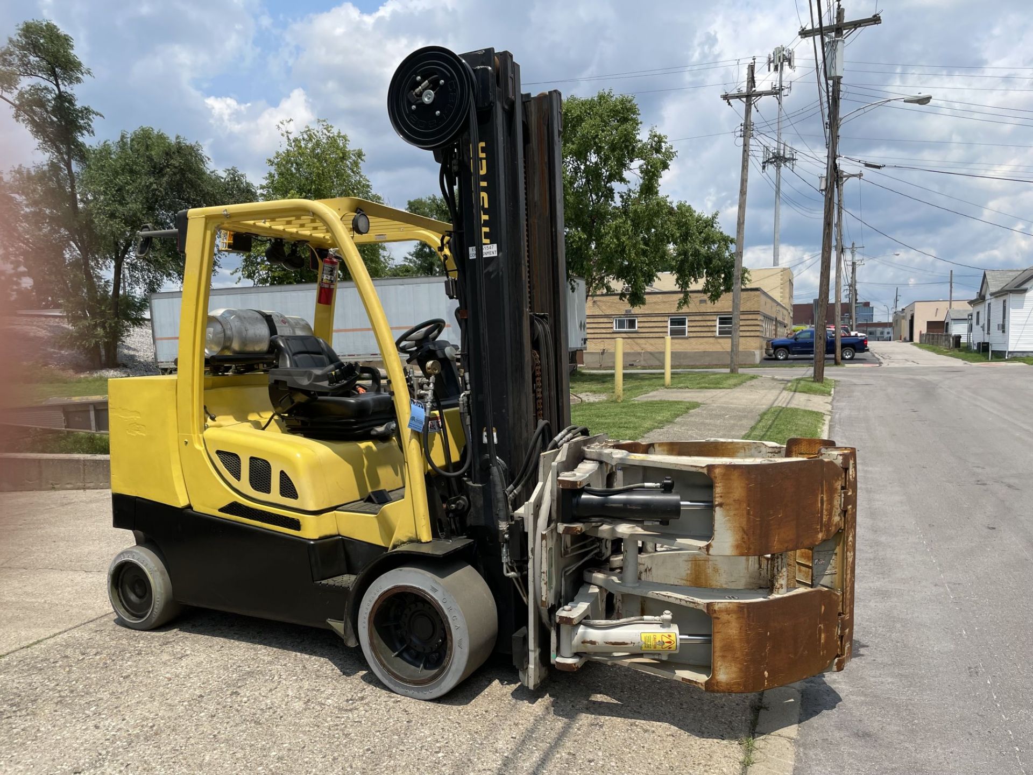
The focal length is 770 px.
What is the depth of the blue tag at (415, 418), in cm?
403.1
